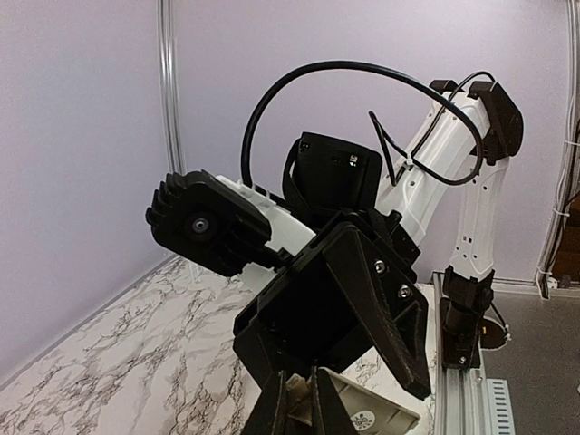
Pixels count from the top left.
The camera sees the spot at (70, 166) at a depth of 537mm.
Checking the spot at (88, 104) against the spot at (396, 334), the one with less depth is the spot at (396, 334).
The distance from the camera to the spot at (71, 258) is 556mm.
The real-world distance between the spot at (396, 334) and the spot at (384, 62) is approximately 629mm.
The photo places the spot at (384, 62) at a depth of 576mm.
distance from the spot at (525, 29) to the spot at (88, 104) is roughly 973mm
